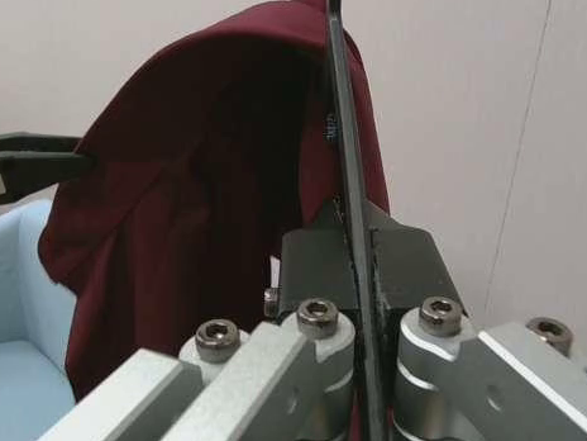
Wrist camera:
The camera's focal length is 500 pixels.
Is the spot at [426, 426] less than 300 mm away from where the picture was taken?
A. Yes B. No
A
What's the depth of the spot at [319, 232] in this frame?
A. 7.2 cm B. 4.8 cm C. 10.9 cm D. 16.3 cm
D
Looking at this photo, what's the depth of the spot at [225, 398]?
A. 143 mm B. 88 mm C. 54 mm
B
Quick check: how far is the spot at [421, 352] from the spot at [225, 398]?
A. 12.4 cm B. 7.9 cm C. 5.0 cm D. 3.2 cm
C
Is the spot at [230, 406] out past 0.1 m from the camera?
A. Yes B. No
B
